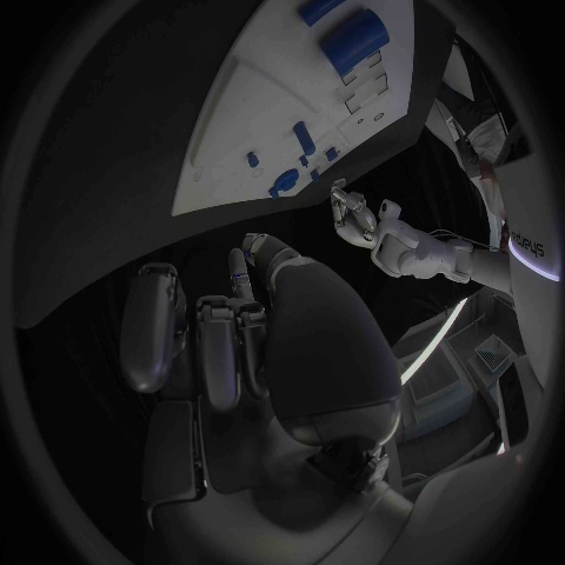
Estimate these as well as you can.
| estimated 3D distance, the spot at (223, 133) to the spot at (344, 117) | 21.1 cm |
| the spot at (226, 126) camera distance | 12.4 cm |
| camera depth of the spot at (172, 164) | 14.4 cm |
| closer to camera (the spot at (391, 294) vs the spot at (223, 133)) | The spot at (223, 133) |
